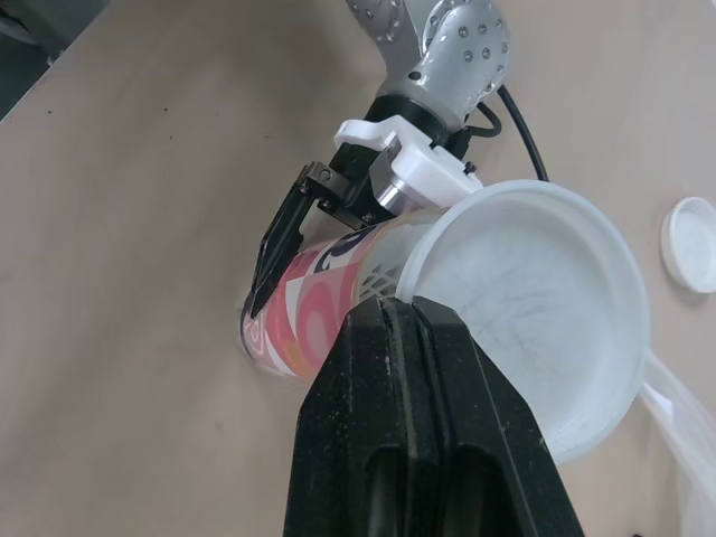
Taking the surface at column 581, row 285 as the closer one, how much farther is the surface at column 442, row 189? Answer: 74 mm
Give me the range from the camera to the surface at column 406, row 132. Answer: 190 mm
Of the surface at column 506, row 234 and the surface at column 339, row 200, which sits deeper in the scene? Answer: the surface at column 339, row 200
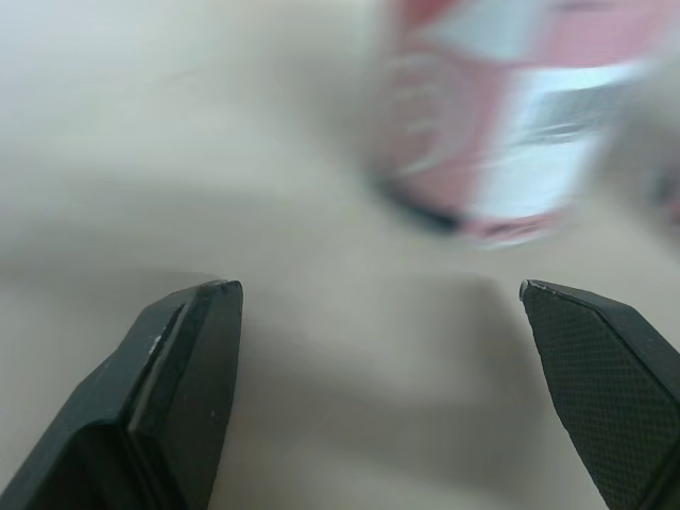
Taking the surface at column 615, row 318 as the closer one, how much farther is the surface at column 358, row 356? Answer: 26 mm
Give me the range from the camera to the surface at column 412, row 48. Answer: 91 mm
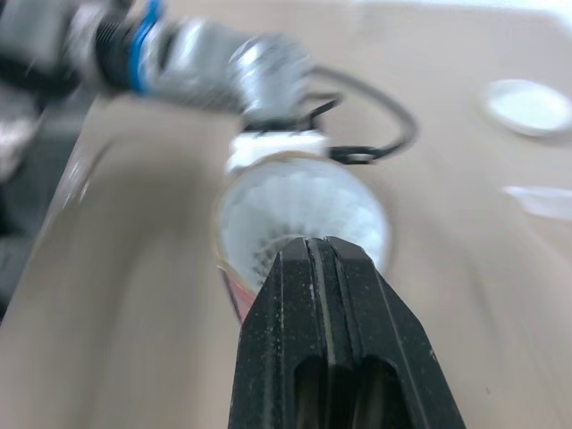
Give me the range from the camera to the surface at column 245, row 90. Answer: 241 mm
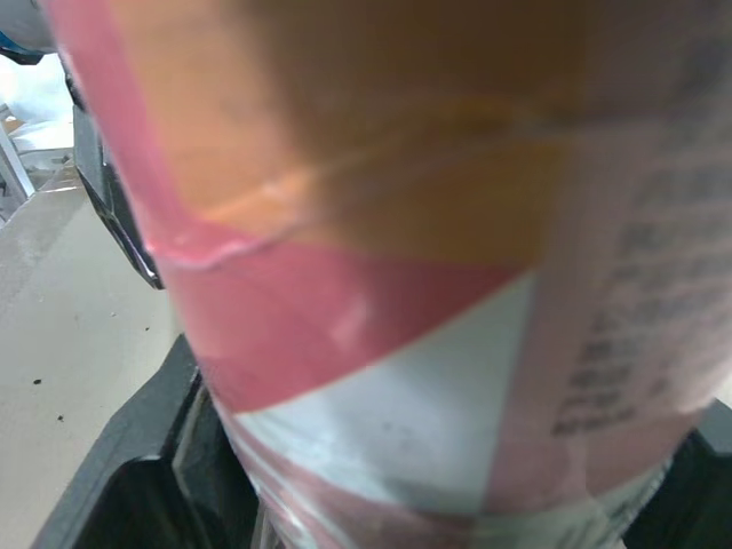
Give me the range from the camera to the surface at column 643, row 527. Answer: 64 mm
